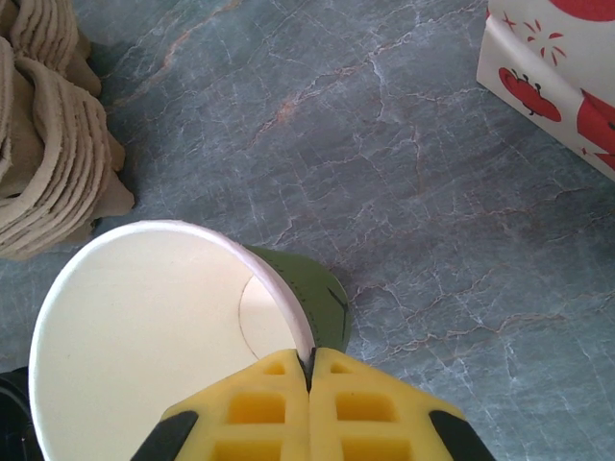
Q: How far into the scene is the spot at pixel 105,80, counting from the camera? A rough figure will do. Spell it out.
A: thirty centimetres
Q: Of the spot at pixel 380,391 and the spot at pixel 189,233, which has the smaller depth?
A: the spot at pixel 380,391
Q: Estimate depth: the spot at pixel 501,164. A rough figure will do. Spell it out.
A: twenty centimetres
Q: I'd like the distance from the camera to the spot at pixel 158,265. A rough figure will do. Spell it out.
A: thirteen centimetres
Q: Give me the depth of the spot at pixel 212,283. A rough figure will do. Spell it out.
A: fifteen centimetres
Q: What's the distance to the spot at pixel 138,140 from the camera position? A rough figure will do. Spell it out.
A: twenty-eight centimetres
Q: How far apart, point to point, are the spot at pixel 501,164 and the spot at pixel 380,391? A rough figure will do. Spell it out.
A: seventeen centimetres
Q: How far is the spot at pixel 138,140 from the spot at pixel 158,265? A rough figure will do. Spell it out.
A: nineteen centimetres
